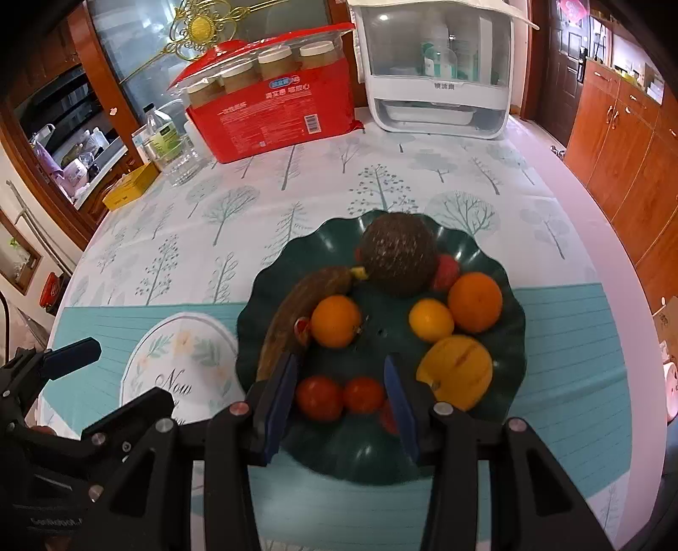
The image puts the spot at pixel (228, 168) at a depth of 42.8 cm.
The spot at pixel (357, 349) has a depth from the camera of 20.5 cm.
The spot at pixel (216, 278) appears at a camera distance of 28.4 cm.
